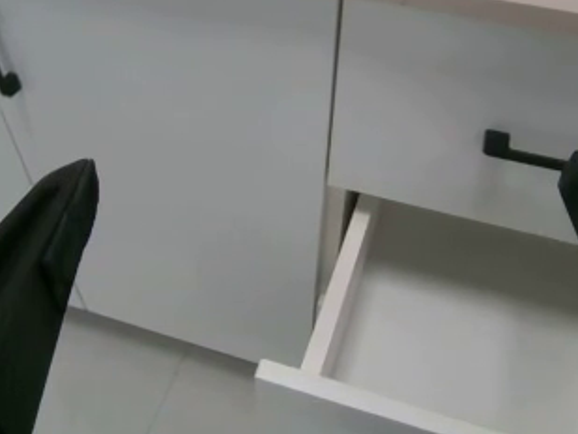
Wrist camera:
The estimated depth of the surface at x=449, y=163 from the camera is 565 millimetres.
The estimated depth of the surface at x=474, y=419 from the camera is 655 millimetres.
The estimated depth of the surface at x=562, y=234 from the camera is 584 millimetres.
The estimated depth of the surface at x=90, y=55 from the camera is 598 millimetres.
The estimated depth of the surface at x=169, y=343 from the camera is 1071 millimetres.
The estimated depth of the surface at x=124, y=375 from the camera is 1036 millimetres.
